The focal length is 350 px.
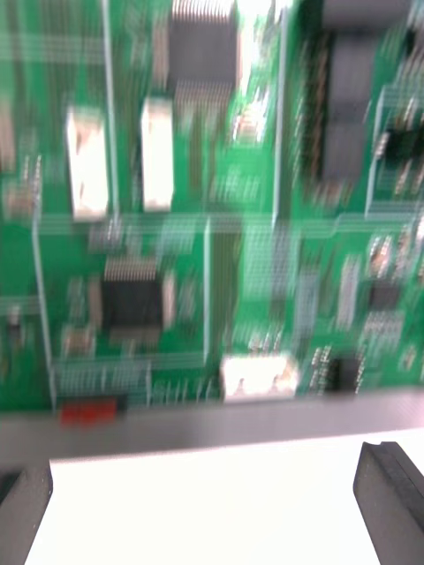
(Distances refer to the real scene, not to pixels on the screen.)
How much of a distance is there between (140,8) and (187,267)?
0.117 feet

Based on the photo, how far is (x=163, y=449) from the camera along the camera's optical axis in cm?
6.4

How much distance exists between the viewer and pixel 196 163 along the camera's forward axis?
0.168ft

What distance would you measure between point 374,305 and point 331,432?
2.7 centimetres

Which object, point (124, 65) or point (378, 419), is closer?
point (124, 65)

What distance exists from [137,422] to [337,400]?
3.7 centimetres

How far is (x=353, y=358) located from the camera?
6.1 centimetres

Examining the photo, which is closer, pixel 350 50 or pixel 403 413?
pixel 350 50

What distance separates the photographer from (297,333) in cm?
6.1

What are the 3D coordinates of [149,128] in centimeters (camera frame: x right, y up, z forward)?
(-0.8, 2.2, 4.9)

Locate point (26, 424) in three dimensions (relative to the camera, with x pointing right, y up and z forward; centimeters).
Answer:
(-3.1, -2.4, 5.9)

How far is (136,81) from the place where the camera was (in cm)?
4.7

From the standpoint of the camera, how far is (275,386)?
59mm

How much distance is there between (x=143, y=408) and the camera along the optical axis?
2.40 inches

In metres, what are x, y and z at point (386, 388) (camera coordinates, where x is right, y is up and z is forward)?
(0.034, -0.020, 0.066)

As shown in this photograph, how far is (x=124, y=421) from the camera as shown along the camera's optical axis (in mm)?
61

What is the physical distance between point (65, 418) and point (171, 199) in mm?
38

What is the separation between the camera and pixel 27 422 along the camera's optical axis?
5.9cm

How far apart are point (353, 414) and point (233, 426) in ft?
0.08

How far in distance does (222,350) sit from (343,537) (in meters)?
0.29
